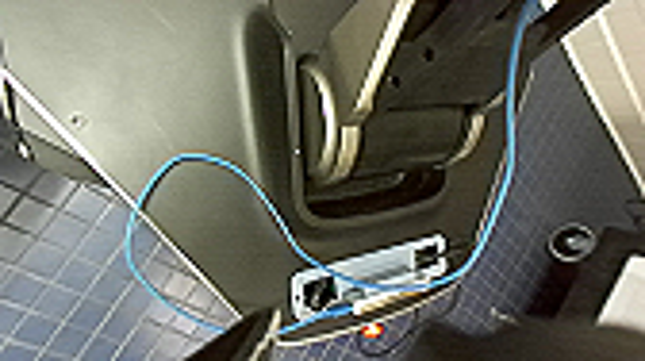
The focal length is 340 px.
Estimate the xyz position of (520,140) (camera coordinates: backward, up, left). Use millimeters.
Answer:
(-999, 148, -590)

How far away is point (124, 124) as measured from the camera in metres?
0.288

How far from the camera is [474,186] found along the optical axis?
46.2cm

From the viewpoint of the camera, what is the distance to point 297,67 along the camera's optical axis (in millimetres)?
314

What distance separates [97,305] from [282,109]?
1.625 feet

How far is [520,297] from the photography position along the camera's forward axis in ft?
3.629

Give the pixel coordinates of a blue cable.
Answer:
[224,163]

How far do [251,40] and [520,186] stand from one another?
3.203ft

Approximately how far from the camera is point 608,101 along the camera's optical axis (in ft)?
3.654

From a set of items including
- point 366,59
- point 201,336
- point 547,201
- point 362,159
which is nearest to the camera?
point 366,59

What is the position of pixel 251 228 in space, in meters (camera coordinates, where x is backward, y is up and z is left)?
(-0.337, -0.037, 0.065)

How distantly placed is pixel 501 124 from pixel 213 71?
390 mm

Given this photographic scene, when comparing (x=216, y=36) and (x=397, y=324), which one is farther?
(x=397, y=324)

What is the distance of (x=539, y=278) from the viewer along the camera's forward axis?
1140 mm

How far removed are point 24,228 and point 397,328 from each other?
0.801 metres

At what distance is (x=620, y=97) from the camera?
1076mm

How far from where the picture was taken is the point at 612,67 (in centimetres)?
100.7

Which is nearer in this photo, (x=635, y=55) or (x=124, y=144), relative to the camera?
(x=124, y=144)
